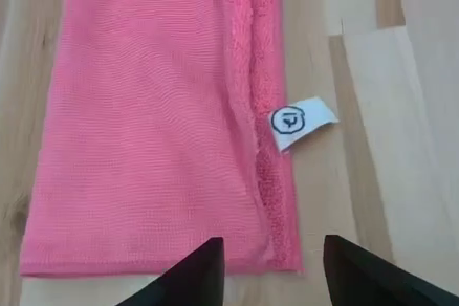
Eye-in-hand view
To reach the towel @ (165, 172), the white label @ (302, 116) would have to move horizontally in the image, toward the left.
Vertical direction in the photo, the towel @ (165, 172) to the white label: up.
